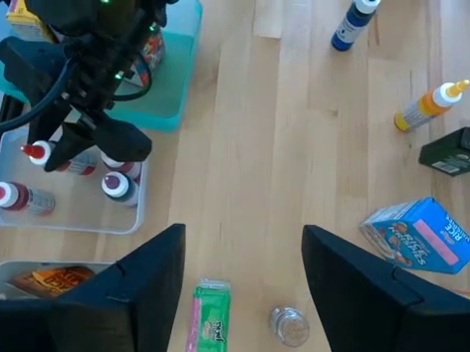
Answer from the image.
* **closer to fingertips, the pointed red cap @ (34,150) vs the small green box @ (467,150):** The pointed red cap
